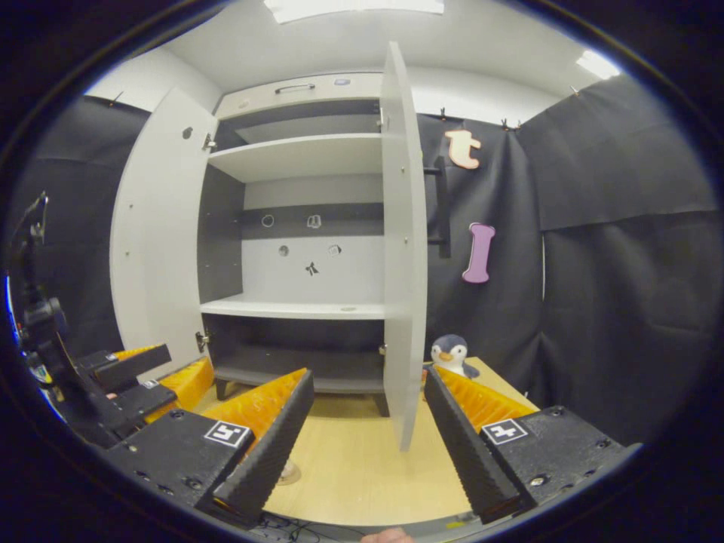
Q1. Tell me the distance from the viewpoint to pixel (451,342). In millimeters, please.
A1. 668 millimeters.

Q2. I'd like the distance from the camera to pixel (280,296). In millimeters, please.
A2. 798 millimeters.

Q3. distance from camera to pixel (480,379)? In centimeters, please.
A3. 77.2 centimeters.

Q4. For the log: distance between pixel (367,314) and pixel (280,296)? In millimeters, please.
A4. 419 millimeters.

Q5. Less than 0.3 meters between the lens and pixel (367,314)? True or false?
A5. False.

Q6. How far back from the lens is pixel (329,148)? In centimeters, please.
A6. 52.7 centimeters.

